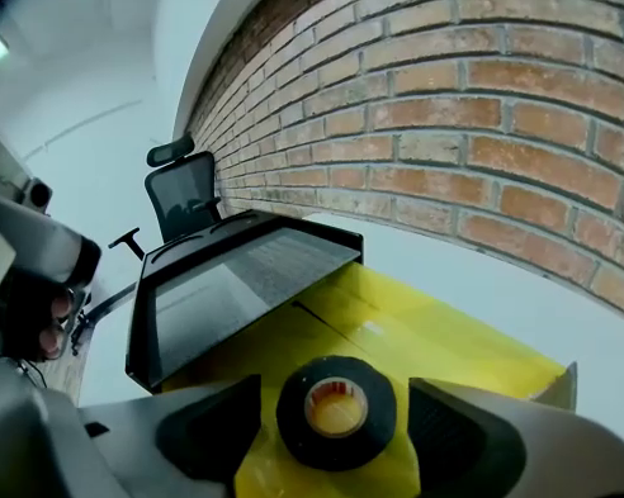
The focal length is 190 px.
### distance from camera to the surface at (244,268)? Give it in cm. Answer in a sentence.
The surface at (244,268) is at a depth of 18.6 centimetres.

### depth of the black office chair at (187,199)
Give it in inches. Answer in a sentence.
From the lens, the black office chair at (187,199) is about 44.2 inches away.

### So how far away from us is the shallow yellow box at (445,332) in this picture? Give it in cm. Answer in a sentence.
Measured from the camera, the shallow yellow box at (445,332) is 11.7 centimetres away.

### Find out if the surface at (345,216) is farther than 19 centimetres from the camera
Yes

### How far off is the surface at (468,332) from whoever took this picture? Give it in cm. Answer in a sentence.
The z-distance from the camera to the surface at (468,332) is 10.2 centimetres.

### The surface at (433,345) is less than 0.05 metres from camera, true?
No

